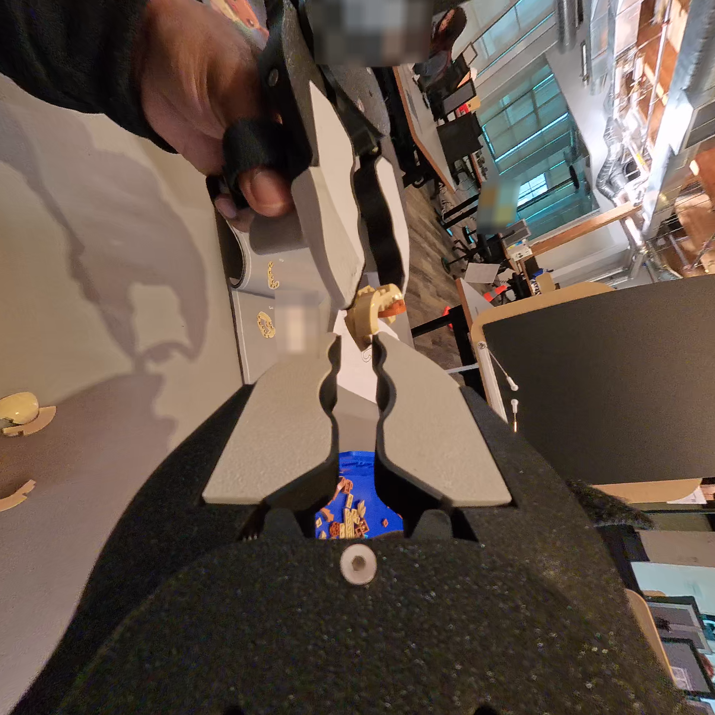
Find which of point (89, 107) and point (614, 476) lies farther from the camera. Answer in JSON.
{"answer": "point (614, 476)"}
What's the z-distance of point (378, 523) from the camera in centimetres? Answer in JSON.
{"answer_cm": 42.2}
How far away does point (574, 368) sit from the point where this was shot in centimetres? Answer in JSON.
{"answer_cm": 48.1}
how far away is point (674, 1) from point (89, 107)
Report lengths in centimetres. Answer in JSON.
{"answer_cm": 618.7}
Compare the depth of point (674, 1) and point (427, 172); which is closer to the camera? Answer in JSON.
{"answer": "point (427, 172)"}
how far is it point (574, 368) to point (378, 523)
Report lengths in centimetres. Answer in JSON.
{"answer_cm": 38.9}
